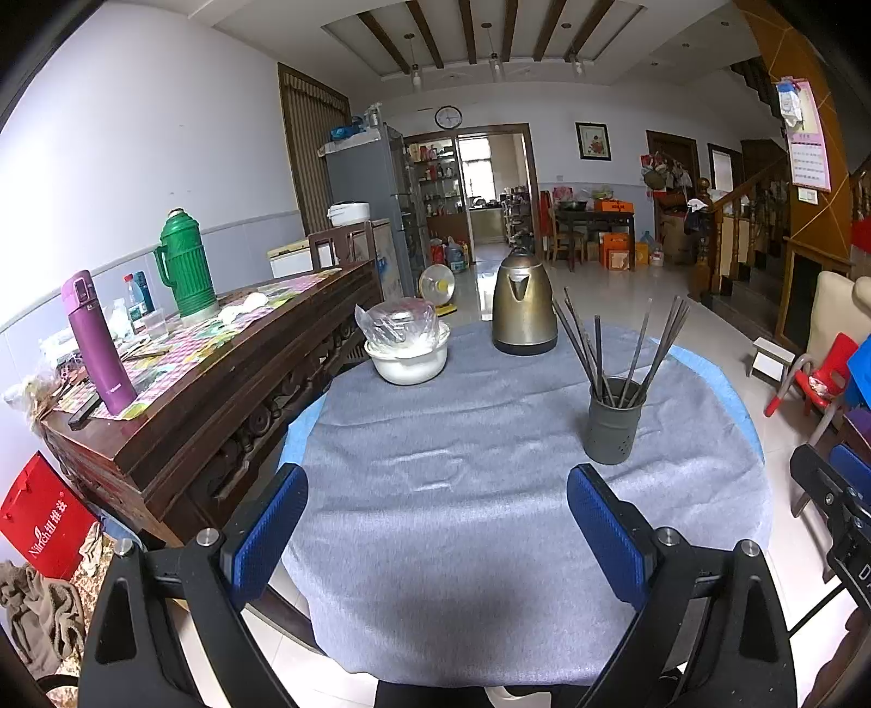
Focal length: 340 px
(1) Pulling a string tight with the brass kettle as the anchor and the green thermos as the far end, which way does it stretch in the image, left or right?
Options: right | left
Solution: left
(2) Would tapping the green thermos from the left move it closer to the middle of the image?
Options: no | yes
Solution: yes
